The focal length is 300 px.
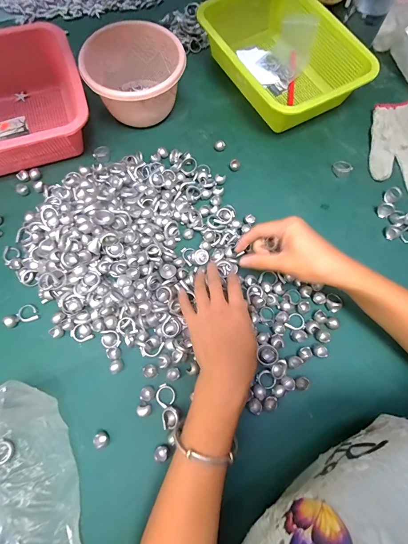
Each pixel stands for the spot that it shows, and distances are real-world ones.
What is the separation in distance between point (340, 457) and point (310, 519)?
0.069 meters

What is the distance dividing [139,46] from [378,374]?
1.919 feet

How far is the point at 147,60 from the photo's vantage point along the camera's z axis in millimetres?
491

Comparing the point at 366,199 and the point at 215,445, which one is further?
the point at 366,199

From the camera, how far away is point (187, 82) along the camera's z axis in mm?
524

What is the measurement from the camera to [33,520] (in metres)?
0.313

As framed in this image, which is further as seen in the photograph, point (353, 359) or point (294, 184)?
point (294, 184)

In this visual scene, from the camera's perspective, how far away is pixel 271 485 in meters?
0.328

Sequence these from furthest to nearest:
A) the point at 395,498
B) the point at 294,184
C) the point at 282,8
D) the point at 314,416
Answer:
the point at 282,8, the point at 294,184, the point at 314,416, the point at 395,498

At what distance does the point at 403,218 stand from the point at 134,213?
1.258 ft

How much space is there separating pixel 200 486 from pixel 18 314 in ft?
0.976

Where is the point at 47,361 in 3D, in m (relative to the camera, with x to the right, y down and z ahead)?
(-0.188, 0.108, 0.357)

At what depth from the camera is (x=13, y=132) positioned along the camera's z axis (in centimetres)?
48.4

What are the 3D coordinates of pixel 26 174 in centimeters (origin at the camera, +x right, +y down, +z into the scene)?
(-26.9, -14.8, 44.9)

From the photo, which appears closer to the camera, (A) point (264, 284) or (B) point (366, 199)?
(A) point (264, 284)

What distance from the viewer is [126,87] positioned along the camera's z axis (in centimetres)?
51.1

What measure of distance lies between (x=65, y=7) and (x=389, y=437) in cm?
84.4

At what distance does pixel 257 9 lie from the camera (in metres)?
0.568

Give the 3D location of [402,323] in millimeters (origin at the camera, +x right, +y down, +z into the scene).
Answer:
(208, 54, 311)

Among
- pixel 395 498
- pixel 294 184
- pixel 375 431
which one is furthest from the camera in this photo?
pixel 294 184

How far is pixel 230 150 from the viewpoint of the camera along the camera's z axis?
0.479 meters

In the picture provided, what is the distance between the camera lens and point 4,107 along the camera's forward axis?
49.7cm

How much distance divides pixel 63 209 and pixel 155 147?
17.8cm
